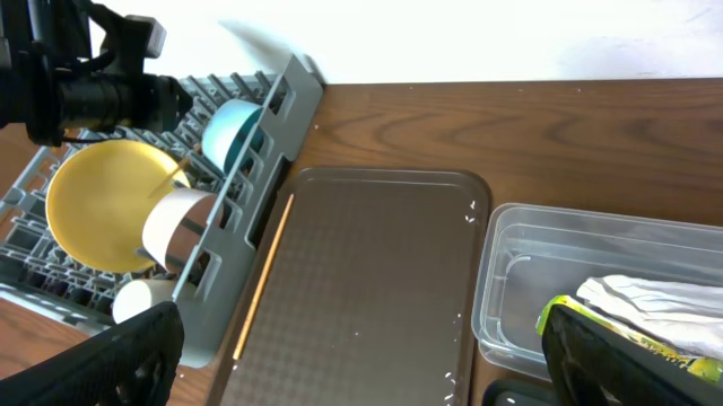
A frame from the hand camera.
lateral offset of the white wrapper @ 654,296 from the gripper fingers, in meters? Reply in plain English.
The horizontal offset in the image from the tool tip to the white wrapper @ 654,296 is 0.271 m to the right.
Along the approach direction, how far is the white wrapper @ 654,296 past the fingertips, in meters? Reply in plain English.
The forward distance from the fingertips along the gripper's axis to the white wrapper @ 654,296 is 0.198 m.
